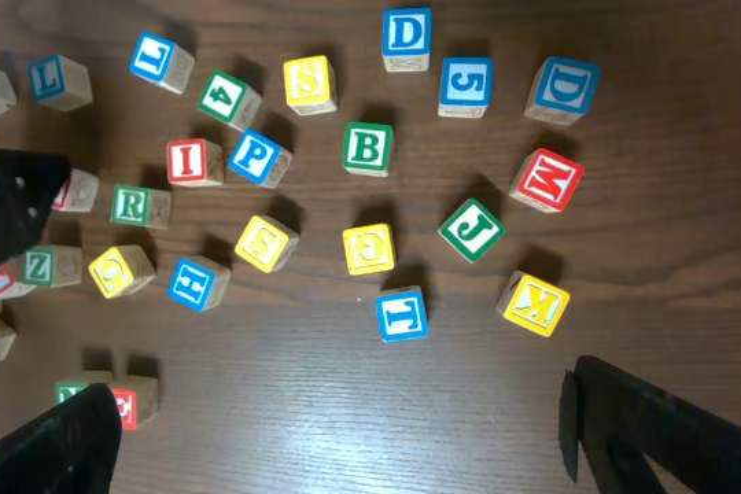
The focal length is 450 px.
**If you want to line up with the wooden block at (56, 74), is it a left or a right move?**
left

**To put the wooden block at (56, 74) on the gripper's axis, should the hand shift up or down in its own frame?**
up

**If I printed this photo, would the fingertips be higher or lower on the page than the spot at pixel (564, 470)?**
higher

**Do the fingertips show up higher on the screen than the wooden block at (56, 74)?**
no

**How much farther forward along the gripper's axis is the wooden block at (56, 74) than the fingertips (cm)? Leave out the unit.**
28.7

